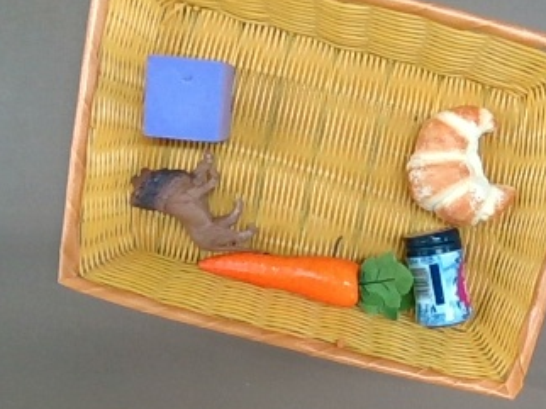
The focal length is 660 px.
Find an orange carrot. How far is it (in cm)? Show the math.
Position in the image: (326, 280)
Endpoints: (211, 256), (359, 286)
Size in pixels = sqrt((359 - 211)^2 + (286 - 256)^2) = 151 px
True size: about 13.3 cm
Depth = focal length * true size / size in pixels = 660 * 13.3 / 151 = 58.1 cm
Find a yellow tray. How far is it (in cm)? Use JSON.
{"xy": [345, 65], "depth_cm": 55.7}
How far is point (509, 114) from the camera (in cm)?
55.8
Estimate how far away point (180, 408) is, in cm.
60.5
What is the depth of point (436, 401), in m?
0.60
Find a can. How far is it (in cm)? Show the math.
Position in the image: (436, 255)
Endpoints: (431, 233), (446, 324)
Size in pixels = sqrt((446 - 431)^2 + (324 - 233)^2) = 92 px
True size: about 7.5 cm
Depth = focal length * true size / size in pixels = 660 * 7.5 / 92 = 53.8 cm
